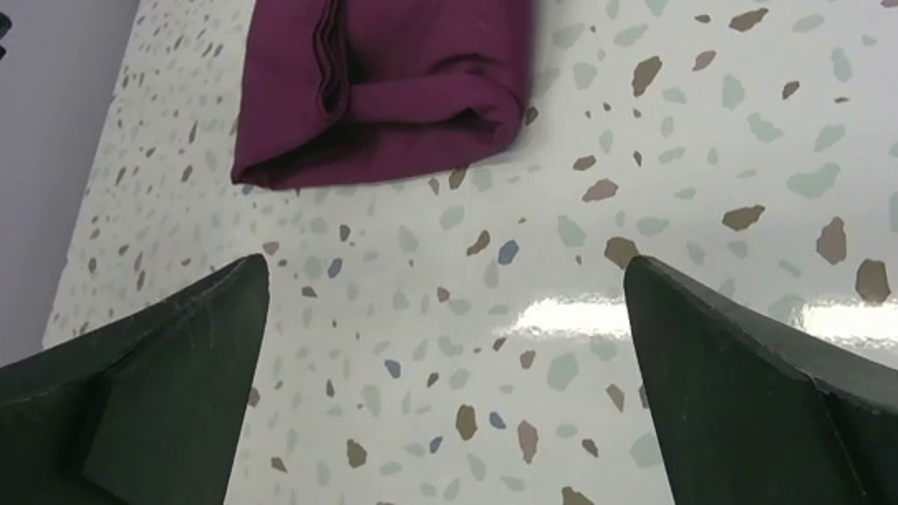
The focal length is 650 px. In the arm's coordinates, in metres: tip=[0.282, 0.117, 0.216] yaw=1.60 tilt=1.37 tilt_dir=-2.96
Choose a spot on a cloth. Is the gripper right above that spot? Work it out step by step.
Cloth: at (390, 60)
Spot straight below the gripper: (718, 382)
Error right in the picture ≈ -0.170 m
Error up in the picture ≈ 0.229 m
Picture right, in the arm's axes = (cos(yaw), sin(yaw)) = (cos(1.60), sin(1.60)) = (-0.029, 1.000)
Picture up, in the arm's axes = (-sin(yaw), cos(yaw)) = (-1.000, -0.029)
Move = error right × picture right + error up × picture up = -0.170 × (-0.029, 1.000) + 0.229 × (-1.000, -0.029) = (-0.224, -0.177) m
New position = tip + move = (0.282, 0.117) + (-0.224, -0.177) = (0.058, -0.060) m
Length of the move = √((-0.224)² + (-0.177)²) = 0.285 m
Lined up (within 0.02 m)? 0.285 ≥ 0.02, so no
